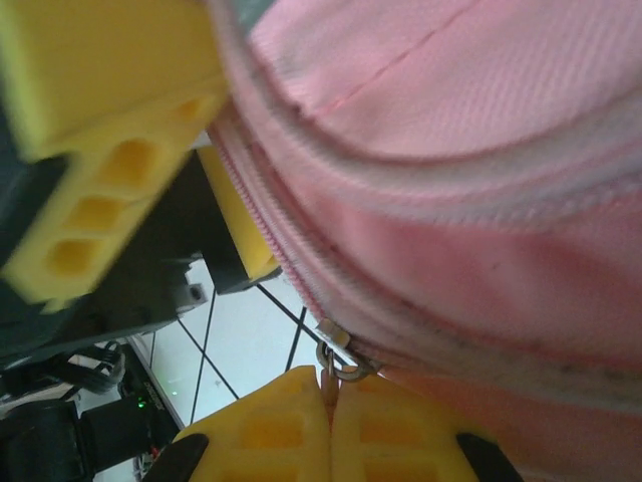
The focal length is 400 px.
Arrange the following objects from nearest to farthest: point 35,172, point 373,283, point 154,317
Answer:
point 35,172, point 373,283, point 154,317

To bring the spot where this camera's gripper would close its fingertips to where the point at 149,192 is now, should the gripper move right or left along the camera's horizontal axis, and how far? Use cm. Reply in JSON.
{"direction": "left", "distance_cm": 3.4}

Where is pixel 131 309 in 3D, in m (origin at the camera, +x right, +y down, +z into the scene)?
(-0.059, 0.020, 0.123)

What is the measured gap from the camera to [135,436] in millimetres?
406

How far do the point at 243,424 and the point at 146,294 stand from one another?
7.8 cm

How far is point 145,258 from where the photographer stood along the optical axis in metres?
0.137

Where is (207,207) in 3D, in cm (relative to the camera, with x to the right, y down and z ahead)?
(-4.5, -1.5, 15.8)

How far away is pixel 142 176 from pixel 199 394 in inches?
13.24

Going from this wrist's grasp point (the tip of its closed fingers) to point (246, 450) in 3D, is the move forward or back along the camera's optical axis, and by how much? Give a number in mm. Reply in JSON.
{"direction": "back", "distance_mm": 34}

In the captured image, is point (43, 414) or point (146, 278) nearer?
point (146, 278)

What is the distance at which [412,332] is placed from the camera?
3.16 inches

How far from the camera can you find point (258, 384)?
287 millimetres

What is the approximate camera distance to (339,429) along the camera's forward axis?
0.210 ft

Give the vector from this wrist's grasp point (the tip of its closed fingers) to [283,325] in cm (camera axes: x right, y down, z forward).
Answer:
(-2.7, 1.8, 16.7)

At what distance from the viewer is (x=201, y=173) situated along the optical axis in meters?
0.158

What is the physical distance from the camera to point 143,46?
0.063 meters

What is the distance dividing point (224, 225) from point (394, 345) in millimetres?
94

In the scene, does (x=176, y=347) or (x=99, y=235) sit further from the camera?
(x=176, y=347)

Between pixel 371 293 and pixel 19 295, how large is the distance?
0.216ft

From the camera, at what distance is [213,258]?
0.514 feet

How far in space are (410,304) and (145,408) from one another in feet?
1.417

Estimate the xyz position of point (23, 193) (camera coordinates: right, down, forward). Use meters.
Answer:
(-0.043, -0.008, 0.057)

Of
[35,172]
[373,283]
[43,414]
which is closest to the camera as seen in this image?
[35,172]

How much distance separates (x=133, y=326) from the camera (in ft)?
0.395

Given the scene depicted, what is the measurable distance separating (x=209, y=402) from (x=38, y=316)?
301mm

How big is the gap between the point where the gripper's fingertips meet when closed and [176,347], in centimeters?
33.8

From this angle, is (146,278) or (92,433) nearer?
(146,278)
